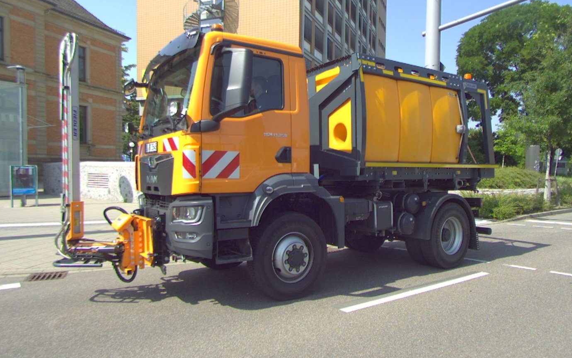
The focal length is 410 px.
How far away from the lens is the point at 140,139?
6.00 m

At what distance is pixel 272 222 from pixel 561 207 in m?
15.0

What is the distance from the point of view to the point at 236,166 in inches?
176

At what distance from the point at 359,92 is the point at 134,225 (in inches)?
134

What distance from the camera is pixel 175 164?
4444mm

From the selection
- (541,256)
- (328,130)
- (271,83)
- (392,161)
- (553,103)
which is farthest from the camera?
(553,103)

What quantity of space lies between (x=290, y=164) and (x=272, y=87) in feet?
3.18

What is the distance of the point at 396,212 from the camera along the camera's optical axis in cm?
632

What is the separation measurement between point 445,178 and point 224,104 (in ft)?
12.8

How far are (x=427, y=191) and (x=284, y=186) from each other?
306 centimetres

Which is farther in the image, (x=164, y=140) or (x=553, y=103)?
(x=553, y=103)

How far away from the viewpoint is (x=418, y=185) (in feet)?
20.5

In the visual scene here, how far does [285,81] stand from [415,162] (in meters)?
2.43

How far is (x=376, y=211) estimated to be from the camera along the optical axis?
5.85 m

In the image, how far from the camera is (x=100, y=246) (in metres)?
4.82

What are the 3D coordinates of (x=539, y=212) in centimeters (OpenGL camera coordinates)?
(870, -111, -1393)

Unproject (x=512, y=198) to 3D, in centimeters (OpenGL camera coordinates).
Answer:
(765, -65, -1379)

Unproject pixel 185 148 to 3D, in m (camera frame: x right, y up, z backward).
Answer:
(-1.15, 0.34, -4.70)

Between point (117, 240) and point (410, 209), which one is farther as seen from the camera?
point (410, 209)

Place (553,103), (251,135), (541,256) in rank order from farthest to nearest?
(553,103)
(541,256)
(251,135)

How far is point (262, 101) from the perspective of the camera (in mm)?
4950

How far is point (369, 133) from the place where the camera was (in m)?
5.54

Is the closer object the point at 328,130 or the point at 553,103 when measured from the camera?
the point at 328,130
